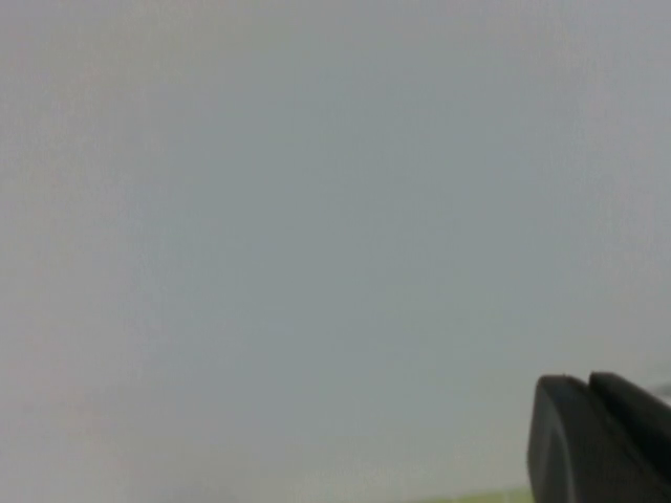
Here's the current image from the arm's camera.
### From where the camera stands, is pixel (x=245, y=452) or pixel (x=153, y=215) closer? Tell me briefly.
Pixel (x=153, y=215), by the look of it.

### Depth-wise, pixel (x=576, y=362) or pixel (x=296, y=215): which comes first? Answer in a sentence.
It looks like pixel (x=296, y=215) is nearer.

### How much distance separates the camera from pixel (x=133, y=357) (inches)? Tell me briefly.
Estimated at 18.9 inches.

### I need to know if pixel (x=146, y=73) is closer than 8.8 inches to the camera. (Y/N)
N.

### What is the distance between the camera and pixel (x=258, y=272) (inches)? Tell me briefly.
About 17.4 inches from the camera.

### Measure the straight-line distance from pixel (x=153, y=215) to pixel (x=245, y=452). Answer in inches. Tell me briefly.
Just about 8.8 inches.

